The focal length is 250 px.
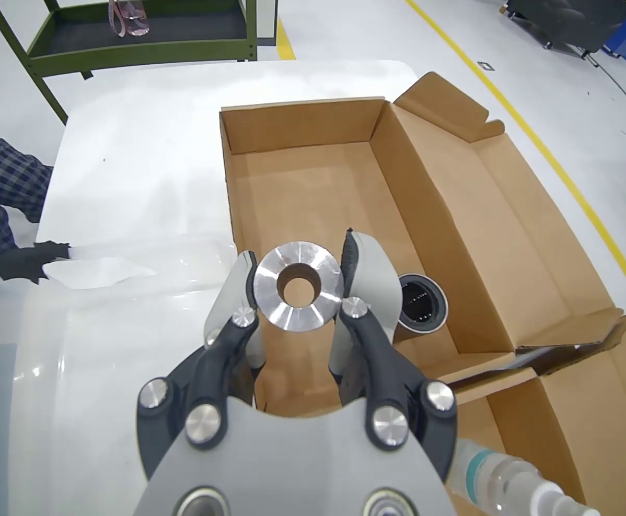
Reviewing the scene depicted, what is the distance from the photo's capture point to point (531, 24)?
2422mm

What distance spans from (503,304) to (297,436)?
0.240 meters

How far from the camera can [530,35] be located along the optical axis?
234.6 cm

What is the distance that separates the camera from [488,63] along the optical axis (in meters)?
1.836

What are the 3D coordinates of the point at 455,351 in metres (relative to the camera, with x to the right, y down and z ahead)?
(0.149, 0.099, 0.262)

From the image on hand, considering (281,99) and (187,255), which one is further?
(281,99)

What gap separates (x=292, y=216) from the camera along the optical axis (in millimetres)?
306

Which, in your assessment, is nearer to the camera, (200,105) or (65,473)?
(65,473)

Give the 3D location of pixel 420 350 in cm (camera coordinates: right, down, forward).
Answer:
(11.0, 9.6, 25.9)

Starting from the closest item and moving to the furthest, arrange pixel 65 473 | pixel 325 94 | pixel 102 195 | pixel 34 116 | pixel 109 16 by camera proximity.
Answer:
pixel 65 473 → pixel 102 195 → pixel 325 94 → pixel 109 16 → pixel 34 116

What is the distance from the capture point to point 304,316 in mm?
106

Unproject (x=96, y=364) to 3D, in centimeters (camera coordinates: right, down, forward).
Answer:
(-20.7, 10.3, 22.4)

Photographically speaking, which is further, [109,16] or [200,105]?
[109,16]

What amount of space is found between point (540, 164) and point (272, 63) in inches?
67.05

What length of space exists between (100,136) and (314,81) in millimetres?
348

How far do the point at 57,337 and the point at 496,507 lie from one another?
0.380 m

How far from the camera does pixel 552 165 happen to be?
1400 mm

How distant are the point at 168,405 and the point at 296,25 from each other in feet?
7.675

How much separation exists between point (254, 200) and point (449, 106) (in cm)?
30.6

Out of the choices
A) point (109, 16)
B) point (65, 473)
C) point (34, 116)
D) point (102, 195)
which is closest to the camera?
point (65, 473)

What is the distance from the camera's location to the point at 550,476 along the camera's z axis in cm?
18.7

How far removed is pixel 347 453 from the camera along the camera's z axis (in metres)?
0.054

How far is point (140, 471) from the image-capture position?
198 mm
